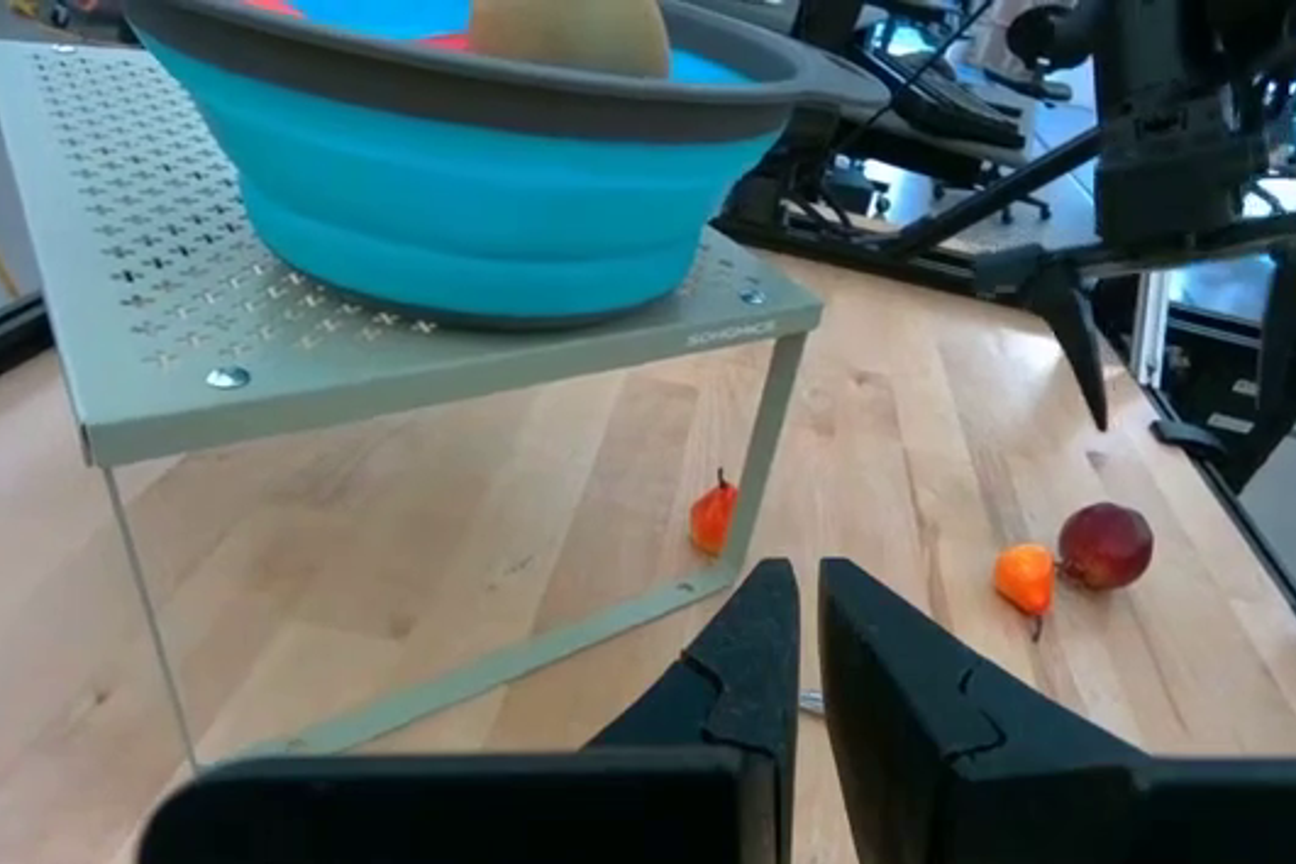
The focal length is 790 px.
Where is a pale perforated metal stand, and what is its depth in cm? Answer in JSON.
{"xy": [220, 352], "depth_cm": 19.9}
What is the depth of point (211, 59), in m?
0.17
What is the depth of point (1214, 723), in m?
0.37
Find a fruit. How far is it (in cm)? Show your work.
Pixel: (1104, 535)
Edges: (1105, 504), (1105, 589)
Apparent span = 589 - 504 = 85 px
True span: about 4.6 cm
Depth = focal length * true span / apparent span = 790 * 4.6 / 85 = 42.8 cm
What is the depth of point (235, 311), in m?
0.22
